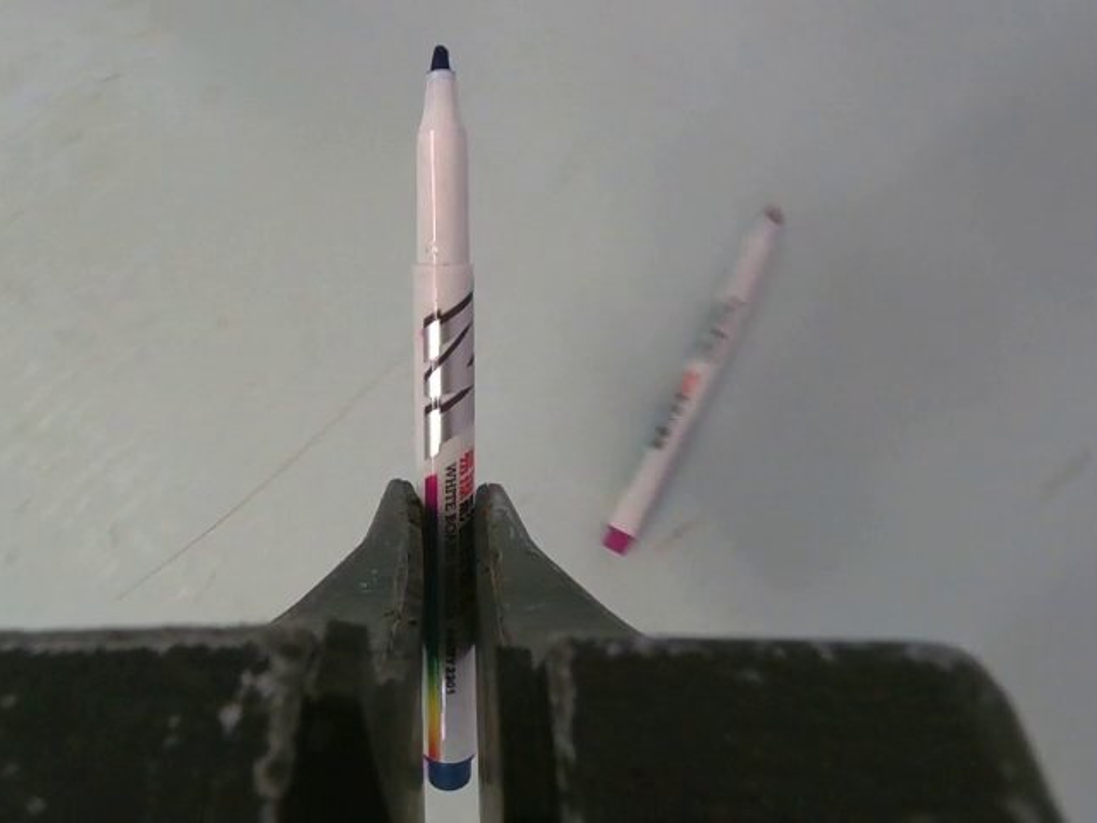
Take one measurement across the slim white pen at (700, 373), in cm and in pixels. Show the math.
True span: about 13.5 cm
Edge pixels: (614, 551), (779, 212)
Apparent span = sqrt((779 - 614)^2 + (551 - 212)^2) = 377 px
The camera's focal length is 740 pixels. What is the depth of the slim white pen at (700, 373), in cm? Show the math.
Depth = focal length * true span / apparent span = 740 * 13.5 / 377 = 26.5 cm
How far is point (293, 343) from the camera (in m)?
0.265
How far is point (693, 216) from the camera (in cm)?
26.5
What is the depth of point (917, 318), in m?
0.262
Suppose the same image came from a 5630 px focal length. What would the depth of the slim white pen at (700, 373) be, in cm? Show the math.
Depth = focal length * true span / apparent span = 5630 * 13.5 / 377 = 201.6 cm
